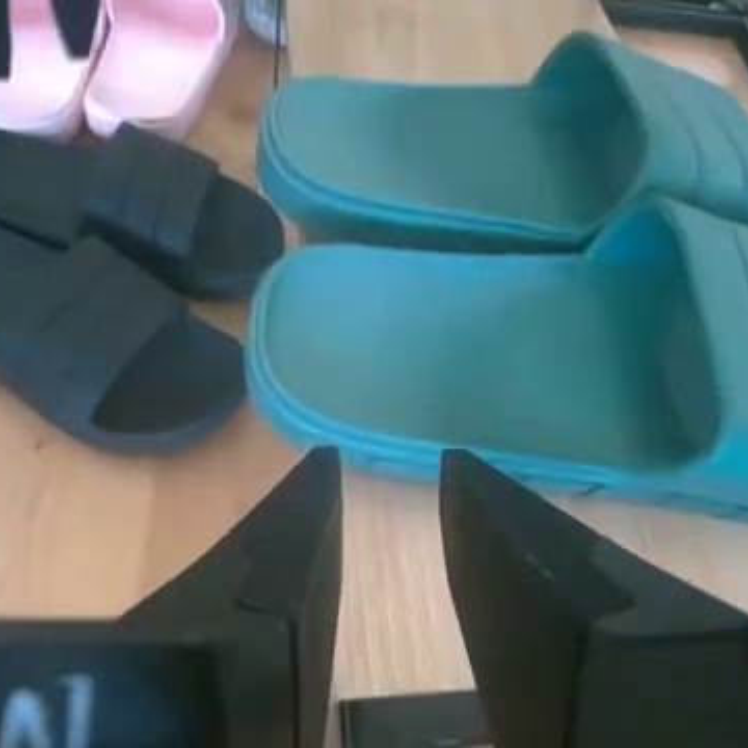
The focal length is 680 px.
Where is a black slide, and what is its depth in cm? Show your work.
Pixel: (73, 329)
Edges: (10, 389), (108, 245)
Span in pixels = √((108 - 10)² + (389 - 245)²) = 174 px
Actual span ≈ 9.4 cm
Depth = focal length · actual span / span in pixels = 680 · 9.4 / 174 = 36.7 cm
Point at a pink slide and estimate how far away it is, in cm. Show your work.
Pixel: (169, 40)
Edges: (95, 66), (216, 70)
Span in pixels = √((216 - 95)² + (70 - 66)²) = 121 px
Actual span ≈ 9.0 cm
Depth = focal length · actual span / span in pixels = 680 · 9.0 / 121 = 50.6 cm
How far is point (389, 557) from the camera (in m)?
0.212
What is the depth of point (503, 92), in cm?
29.3
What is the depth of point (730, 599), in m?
0.219
